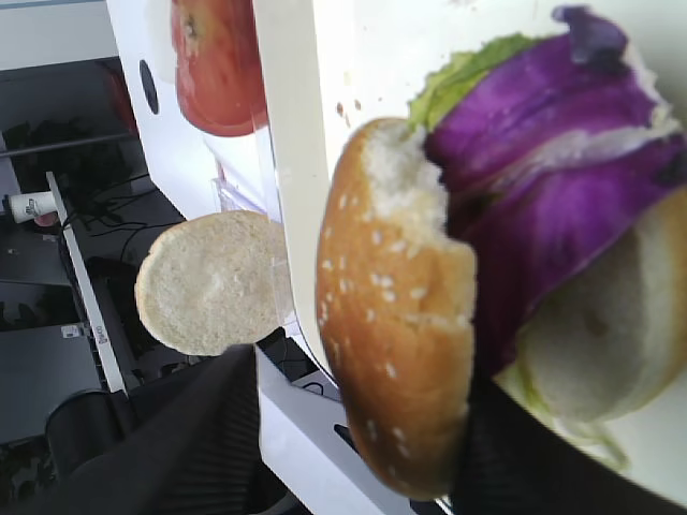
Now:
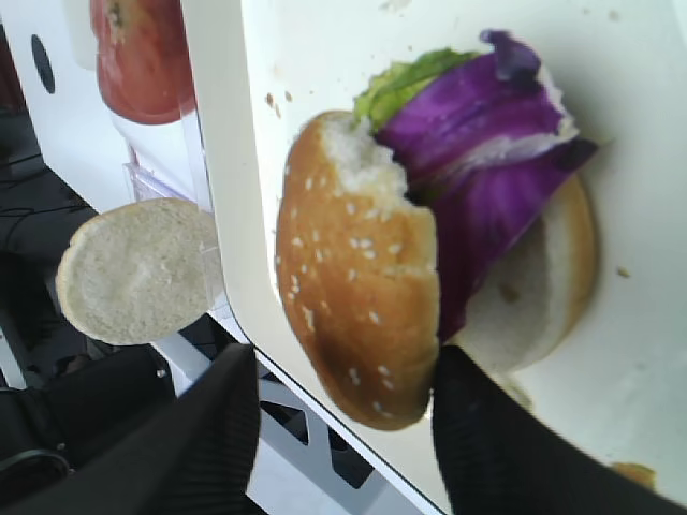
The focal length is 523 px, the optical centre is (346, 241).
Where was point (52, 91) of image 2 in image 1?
[156, 112]
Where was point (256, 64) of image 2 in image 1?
[327, 73]
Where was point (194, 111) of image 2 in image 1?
[267, 121]
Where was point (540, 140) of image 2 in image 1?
[627, 134]
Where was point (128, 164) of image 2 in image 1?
[216, 179]
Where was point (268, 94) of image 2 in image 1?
[339, 104]
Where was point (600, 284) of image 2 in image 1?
out of view
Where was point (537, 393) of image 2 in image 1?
[634, 449]
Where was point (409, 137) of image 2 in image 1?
[466, 136]
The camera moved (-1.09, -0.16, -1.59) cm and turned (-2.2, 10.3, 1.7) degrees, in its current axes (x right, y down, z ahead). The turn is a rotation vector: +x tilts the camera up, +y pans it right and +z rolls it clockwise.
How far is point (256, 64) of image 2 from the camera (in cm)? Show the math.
Match in image 1: (327, 73)
Lens distortion: small
Corrected for the turn = (327, 73) rotated by (2.2, -10.3, -1.7) degrees = (225, 48)
Shift in x = 225 - 256 = -31 px
Pixels from centre = 225 - 346 = -121 px
Depth = (focal length · move right - pixels from centre · move ahead) / shift = (523 · (-1.09) - (-121) · (-1.59)) / (-31) = (-570.07 - 192.39) / (-31) = -762.46 / (-31) = 24.6 cm
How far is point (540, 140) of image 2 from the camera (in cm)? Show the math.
Match in image 1: (627, 134)
Lens distortion: small
Corrected for the turn = (627, 134) rotated by (2.2, -10.3, -1.7) degrees = (514, 115)
Shift in x = 514 - 540 = -26 px
Pixels from centre = 514 - 346 = 168 px
Depth = (focal length · move right - pixels from centre · move ahead) / shift = (523 · (-1.09) - 168 · (-1.59)) / (-26) = (-570.07 - (-267.12)) / (-26) = -302.95 / (-26) = 11.7 cm
